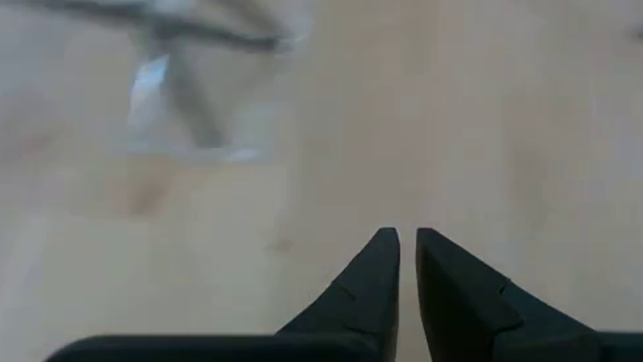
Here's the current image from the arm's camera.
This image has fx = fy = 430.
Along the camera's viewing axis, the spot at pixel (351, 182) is 15.4 centimetres out.
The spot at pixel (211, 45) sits 18.4 centimetres from the camera.
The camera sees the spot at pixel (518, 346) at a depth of 4.9 centimetres.
